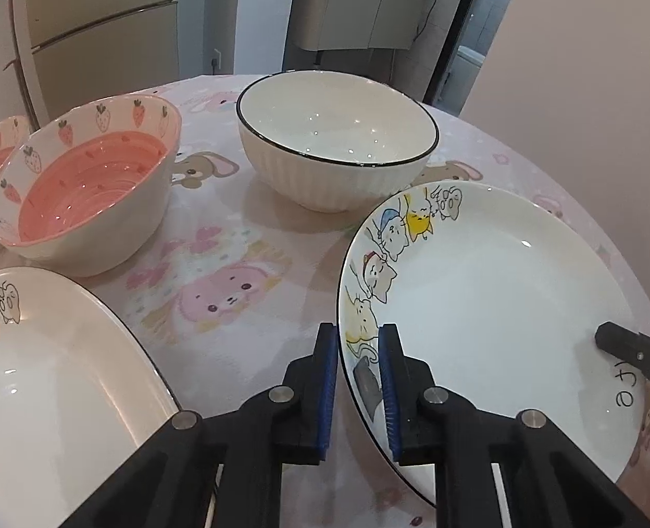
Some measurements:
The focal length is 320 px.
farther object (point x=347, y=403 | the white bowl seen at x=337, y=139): The white bowl seen at x=337, y=139.
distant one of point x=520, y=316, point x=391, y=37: Point x=391, y=37.
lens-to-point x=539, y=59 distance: 306 mm.
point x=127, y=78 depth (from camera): 798 mm.
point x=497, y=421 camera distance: 62 mm.
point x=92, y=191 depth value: 164 mm.
